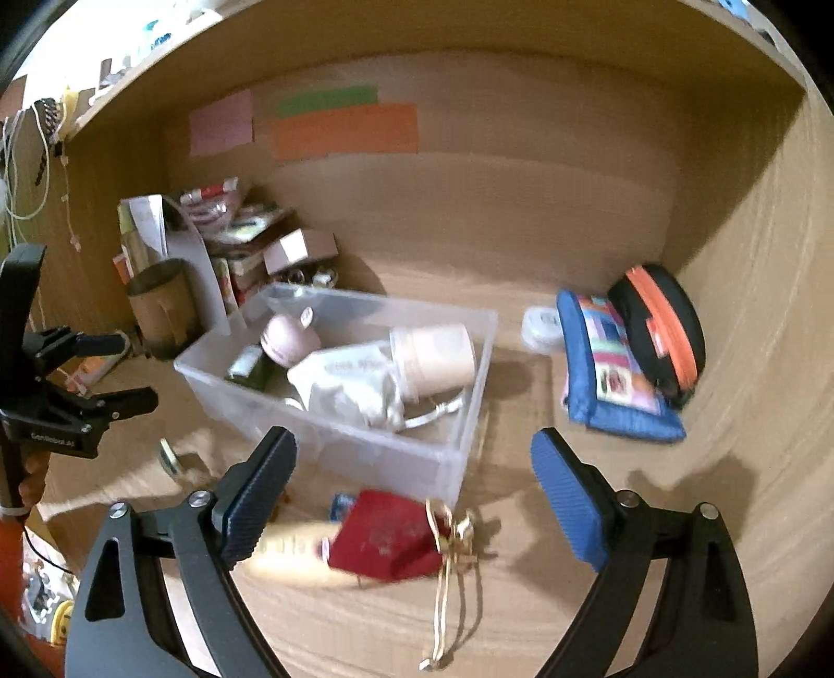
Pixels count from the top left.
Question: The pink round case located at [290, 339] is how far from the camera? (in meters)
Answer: 0.292 m

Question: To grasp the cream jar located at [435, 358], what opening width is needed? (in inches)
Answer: 2.5 in

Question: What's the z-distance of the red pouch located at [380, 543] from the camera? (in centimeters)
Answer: 16.1 cm

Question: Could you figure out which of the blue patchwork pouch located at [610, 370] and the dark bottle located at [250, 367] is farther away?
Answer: The dark bottle

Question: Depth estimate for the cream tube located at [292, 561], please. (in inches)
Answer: 6.1 in

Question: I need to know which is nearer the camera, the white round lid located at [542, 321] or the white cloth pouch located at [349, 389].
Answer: The white cloth pouch

